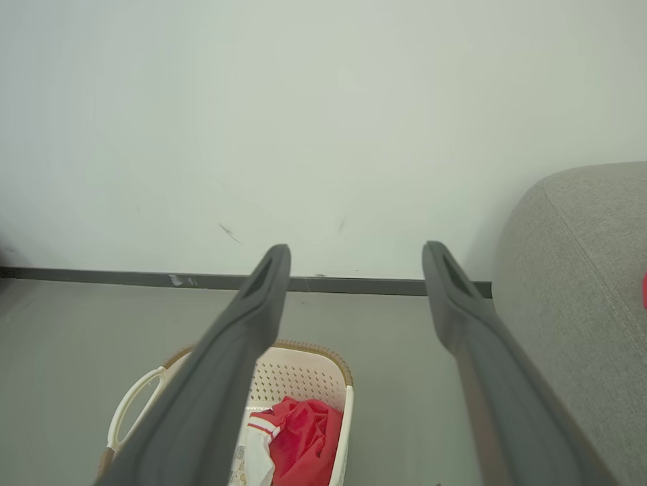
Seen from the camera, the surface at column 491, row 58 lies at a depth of 43 cm.
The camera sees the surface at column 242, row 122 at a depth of 57 cm.
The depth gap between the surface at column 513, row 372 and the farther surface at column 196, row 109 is 51 cm.
